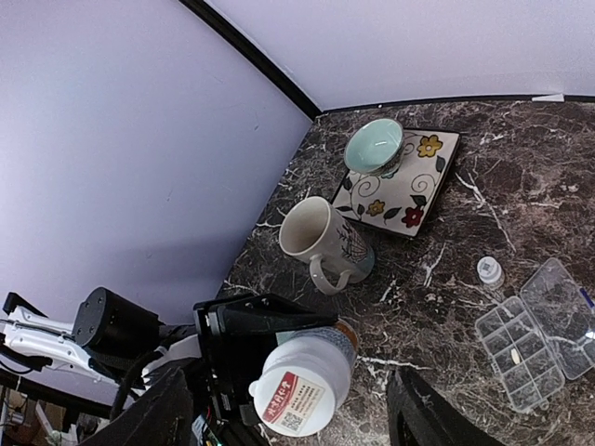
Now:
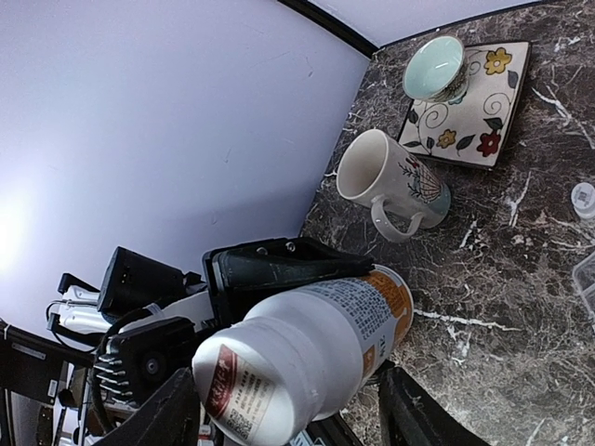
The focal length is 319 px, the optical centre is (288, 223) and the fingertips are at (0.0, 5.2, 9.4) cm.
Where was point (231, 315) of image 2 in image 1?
[225, 355]
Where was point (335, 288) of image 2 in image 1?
[325, 334]
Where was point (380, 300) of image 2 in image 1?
[349, 341]
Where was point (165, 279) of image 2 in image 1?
[145, 322]
